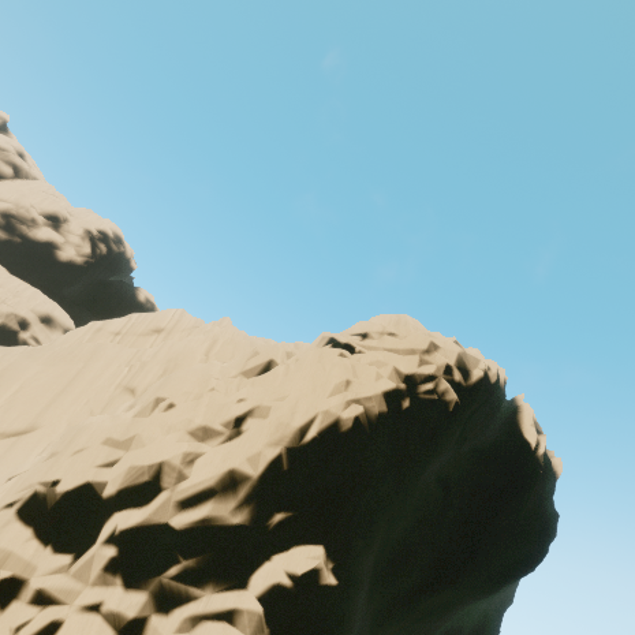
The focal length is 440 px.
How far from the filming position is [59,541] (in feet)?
48.6

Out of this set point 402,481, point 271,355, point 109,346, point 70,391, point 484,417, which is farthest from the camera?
point 109,346

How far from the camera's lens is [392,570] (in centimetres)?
1648

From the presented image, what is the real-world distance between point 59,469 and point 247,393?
6.55 m

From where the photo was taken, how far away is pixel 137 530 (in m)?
14.0

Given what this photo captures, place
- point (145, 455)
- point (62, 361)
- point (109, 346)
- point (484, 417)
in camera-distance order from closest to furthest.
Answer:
point (145, 455)
point (484, 417)
point (62, 361)
point (109, 346)

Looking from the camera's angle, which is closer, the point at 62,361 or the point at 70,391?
the point at 70,391

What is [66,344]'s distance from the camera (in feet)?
114

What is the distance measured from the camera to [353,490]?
14296 mm

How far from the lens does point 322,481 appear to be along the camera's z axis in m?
14.3

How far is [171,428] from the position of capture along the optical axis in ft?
51.8

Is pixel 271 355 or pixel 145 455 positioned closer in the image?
pixel 145 455

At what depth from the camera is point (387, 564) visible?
16502mm

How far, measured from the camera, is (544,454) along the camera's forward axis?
20225 millimetres

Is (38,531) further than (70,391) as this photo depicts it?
No

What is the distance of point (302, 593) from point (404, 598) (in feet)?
19.7

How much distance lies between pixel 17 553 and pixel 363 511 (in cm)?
1063

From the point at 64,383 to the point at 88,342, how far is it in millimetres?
9212

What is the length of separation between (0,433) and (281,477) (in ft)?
55.0

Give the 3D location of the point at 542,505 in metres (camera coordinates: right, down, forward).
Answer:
(9.72, 8.03, 19.32)

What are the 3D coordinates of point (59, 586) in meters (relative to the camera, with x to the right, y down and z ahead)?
(-7.47, 7.76, 13.84)

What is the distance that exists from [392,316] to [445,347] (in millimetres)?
2902

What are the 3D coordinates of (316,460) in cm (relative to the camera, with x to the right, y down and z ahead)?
(0, 447, 1427)
